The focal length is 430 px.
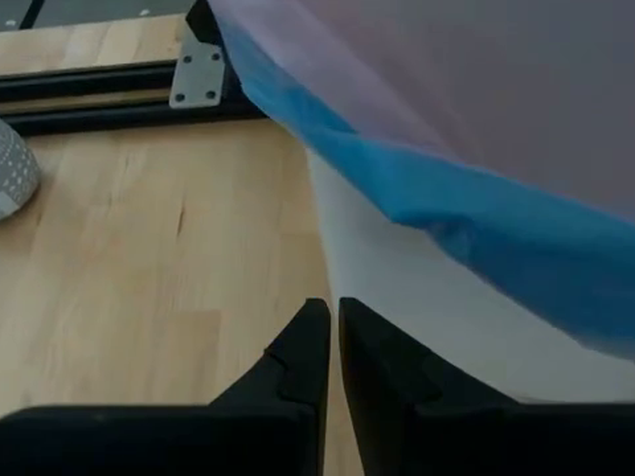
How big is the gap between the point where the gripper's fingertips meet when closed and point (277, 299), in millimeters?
215

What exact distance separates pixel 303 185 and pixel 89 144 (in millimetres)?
231

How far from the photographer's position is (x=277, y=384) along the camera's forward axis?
63 millimetres

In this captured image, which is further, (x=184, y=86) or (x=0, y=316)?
(x=184, y=86)

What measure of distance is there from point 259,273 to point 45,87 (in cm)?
33.3

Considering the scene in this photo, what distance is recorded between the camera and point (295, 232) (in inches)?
13.75

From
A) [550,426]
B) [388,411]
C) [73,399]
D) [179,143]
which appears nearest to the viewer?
[550,426]

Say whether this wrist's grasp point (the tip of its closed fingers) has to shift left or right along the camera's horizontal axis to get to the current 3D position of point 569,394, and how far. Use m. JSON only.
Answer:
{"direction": "right", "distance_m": 0.157}

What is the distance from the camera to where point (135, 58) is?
0.479 metres

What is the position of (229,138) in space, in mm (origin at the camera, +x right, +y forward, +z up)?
(-86, 413, 97)

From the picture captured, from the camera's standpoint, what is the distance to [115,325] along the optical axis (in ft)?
1.044

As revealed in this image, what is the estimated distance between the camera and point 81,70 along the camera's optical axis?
1.492 ft

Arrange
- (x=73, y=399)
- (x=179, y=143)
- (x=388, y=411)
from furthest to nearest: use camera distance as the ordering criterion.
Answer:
1. (x=179, y=143)
2. (x=73, y=399)
3. (x=388, y=411)

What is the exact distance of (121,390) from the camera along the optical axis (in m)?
0.293

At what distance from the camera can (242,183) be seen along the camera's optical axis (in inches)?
15.00

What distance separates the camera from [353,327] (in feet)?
0.289

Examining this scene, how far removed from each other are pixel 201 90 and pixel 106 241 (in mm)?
177

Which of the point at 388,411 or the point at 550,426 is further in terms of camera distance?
the point at 388,411

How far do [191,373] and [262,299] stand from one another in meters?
0.073

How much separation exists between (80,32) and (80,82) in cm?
11.7

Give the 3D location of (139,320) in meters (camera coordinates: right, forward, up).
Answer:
(-0.136, 0.320, -0.063)

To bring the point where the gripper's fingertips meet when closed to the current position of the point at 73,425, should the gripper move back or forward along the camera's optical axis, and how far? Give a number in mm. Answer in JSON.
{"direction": "back", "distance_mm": 76}

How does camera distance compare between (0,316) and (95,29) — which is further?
(95,29)

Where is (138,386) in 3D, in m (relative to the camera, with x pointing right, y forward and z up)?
(-0.127, 0.294, -0.105)

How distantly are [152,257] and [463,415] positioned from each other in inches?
13.29

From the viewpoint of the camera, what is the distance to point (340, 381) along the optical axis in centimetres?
28.6

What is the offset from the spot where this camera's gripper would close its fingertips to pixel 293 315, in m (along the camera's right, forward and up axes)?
(-0.023, 0.203, -0.037)
